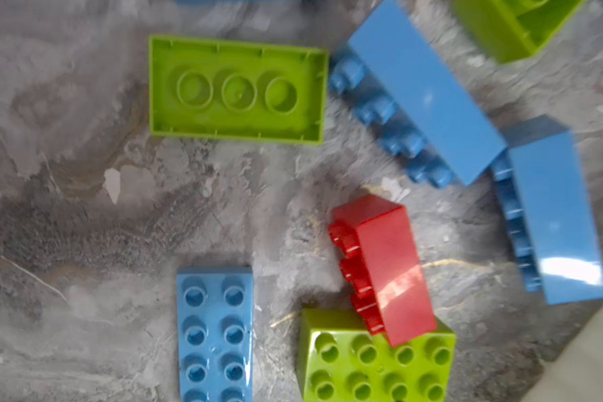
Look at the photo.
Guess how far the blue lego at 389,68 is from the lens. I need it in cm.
11.6

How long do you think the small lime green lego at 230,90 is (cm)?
6.5

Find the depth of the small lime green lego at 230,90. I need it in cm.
13.3

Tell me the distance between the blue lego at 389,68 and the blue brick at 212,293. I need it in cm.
10.2

